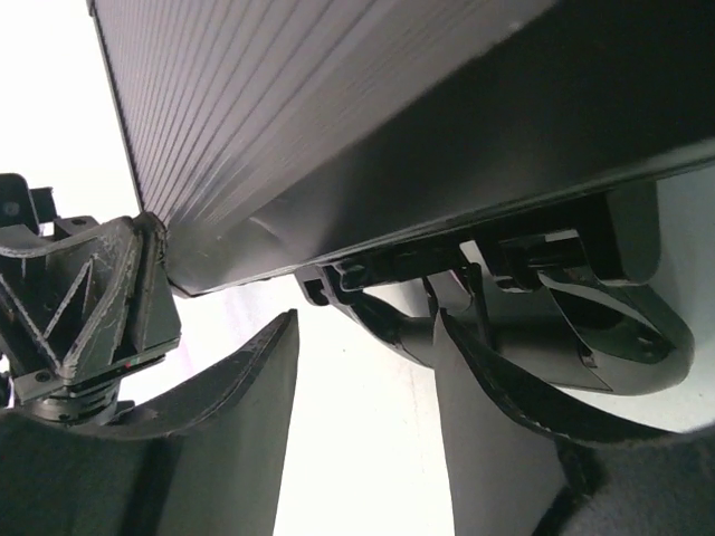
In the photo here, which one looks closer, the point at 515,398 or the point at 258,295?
the point at 515,398

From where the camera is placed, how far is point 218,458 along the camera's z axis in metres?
0.069

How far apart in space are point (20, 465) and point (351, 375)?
28.3cm

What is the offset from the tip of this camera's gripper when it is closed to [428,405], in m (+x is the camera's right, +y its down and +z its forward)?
(0.033, 0.052, 0.090)

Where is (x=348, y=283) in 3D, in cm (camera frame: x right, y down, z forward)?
(-0.3, 0.5, 14.7)

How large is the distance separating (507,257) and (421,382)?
0.145 meters

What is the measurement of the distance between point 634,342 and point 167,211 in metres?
0.183

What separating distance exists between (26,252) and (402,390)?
202 mm

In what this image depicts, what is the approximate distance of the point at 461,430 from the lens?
10.3 centimetres

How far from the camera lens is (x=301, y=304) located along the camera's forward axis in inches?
14.26

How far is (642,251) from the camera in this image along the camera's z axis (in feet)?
0.287

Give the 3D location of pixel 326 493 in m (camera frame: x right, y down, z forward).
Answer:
(-0.026, 0.189, 0.403)

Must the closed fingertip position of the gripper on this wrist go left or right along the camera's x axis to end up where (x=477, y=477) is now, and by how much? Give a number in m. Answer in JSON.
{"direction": "right", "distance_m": 0.020}

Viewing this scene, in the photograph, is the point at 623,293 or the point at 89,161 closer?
the point at 623,293

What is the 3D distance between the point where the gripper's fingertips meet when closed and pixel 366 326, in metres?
0.060

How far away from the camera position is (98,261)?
0.706ft

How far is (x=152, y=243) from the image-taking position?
20.2 centimetres

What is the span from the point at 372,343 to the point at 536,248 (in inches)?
7.22

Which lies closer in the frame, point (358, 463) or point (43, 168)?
point (358, 463)

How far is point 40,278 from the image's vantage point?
24.2 centimetres

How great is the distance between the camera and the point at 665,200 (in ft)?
0.396

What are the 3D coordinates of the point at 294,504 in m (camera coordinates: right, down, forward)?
(-0.065, 0.245, 0.499)

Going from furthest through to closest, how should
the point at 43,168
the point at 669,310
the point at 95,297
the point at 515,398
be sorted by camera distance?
the point at 43,168
the point at 95,297
the point at 669,310
the point at 515,398

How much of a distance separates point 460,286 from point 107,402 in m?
0.242

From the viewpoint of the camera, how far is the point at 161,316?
9.53 inches

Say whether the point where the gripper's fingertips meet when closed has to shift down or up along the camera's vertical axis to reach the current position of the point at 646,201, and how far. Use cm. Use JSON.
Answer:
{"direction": "up", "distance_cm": 2.9}

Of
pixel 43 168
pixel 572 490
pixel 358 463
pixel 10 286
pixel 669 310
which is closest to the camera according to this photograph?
pixel 572 490
